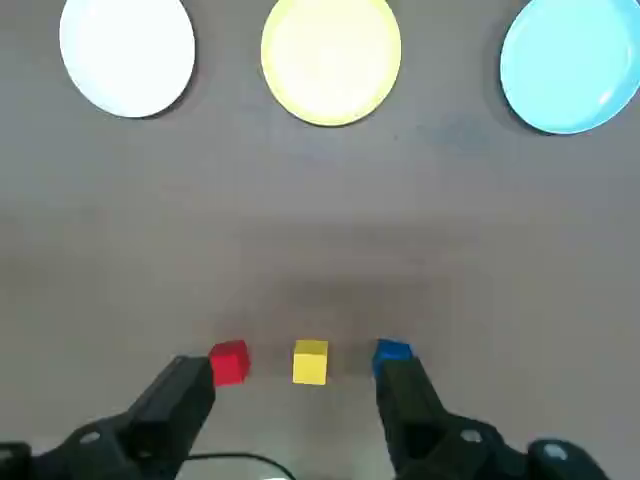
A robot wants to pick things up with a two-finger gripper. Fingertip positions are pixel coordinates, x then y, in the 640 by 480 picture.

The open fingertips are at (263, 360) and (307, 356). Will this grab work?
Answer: No

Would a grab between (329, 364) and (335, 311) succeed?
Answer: No

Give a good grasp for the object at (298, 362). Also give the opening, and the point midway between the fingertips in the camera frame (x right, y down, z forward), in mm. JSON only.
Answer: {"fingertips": [[289, 357], [332, 360]], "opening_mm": 68, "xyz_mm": [-19, 178, 598]}

